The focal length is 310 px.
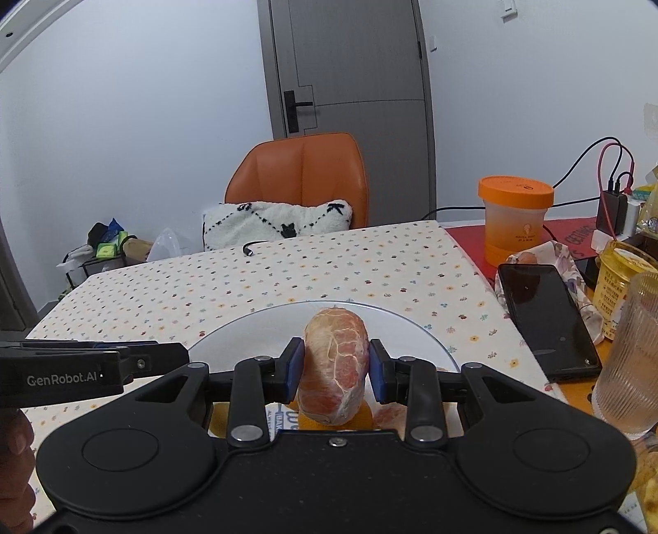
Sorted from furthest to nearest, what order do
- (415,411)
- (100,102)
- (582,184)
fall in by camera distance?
(100,102) → (582,184) → (415,411)

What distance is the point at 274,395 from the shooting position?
0.298 ft

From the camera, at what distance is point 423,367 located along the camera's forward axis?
0.09m

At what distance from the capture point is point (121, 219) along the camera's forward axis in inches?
64.00

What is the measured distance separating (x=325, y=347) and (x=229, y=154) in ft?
5.55

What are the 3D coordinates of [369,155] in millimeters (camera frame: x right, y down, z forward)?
(174, -644, 1623)

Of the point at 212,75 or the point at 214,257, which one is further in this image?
the point at 212,75

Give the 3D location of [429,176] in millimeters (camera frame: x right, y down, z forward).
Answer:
(535, -561, 1698)

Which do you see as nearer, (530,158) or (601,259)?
(601,259)

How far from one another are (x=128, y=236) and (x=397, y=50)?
1924 mm

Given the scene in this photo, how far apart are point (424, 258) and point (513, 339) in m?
0.20

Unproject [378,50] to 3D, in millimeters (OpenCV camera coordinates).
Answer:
(221, -1202, 1347)

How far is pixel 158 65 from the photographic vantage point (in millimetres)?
1246

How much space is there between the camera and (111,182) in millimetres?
1511

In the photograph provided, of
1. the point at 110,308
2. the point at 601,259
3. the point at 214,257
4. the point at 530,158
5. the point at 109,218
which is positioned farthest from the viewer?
the point at 109,218

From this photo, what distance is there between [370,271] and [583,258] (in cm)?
31.6

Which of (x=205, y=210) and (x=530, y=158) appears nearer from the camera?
(x=530, y=158)

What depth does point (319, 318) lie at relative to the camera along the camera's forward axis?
151mm

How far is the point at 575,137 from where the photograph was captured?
58.0cm

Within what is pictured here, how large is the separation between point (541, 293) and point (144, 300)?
1.663 feet

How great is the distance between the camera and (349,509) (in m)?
0.04

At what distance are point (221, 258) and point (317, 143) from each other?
0.57 meters

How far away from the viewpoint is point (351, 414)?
0.392ft
